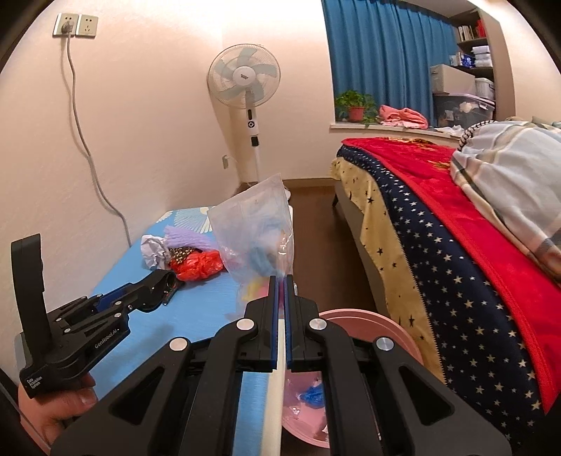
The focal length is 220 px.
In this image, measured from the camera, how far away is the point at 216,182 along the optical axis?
4.096ft

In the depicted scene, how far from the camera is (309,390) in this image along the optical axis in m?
0.429

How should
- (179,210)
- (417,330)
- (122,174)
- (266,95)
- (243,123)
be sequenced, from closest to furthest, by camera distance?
(417,330)
(122,174)
(179,210)
(266,95)
(243,123)

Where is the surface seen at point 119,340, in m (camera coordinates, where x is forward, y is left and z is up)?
(0.114, 0.123, -0.083)

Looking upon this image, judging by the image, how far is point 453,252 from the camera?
0.772 feet

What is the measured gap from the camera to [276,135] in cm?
149.5

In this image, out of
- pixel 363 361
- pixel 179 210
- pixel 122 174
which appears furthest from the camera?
pixel 179 210

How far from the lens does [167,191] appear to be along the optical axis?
746 millimetres

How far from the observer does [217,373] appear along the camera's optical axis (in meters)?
0.054

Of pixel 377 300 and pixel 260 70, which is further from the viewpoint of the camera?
pixel 260 70

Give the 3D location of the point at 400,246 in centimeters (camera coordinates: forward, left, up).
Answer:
(38.8, -24.4, -3.2)

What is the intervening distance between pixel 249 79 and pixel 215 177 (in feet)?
2.050

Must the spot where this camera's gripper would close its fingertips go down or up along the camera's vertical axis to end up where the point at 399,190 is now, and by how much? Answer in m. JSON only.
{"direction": "up", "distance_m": 0.127}

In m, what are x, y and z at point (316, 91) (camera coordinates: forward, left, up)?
(1.306, -0.259, 1.008)

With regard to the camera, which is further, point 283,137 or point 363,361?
point 283,137

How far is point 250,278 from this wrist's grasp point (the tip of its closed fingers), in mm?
26

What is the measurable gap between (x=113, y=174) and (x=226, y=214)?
0.548 m

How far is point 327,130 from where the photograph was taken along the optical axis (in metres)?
1.461

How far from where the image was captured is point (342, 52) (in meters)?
1.545

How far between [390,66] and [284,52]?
1238 mm

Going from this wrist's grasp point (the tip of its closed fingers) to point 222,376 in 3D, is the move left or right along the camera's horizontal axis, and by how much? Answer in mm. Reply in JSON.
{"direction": "left", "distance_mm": 19}

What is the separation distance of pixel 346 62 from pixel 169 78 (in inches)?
71.73

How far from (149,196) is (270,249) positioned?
679 mm

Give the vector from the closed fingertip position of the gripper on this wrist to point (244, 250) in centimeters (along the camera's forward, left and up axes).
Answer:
(1.3, 2.5, 2.3)

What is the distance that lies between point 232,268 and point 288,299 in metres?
0.060

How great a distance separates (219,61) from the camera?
94.1cm

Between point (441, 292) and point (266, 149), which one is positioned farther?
point (266, 149)
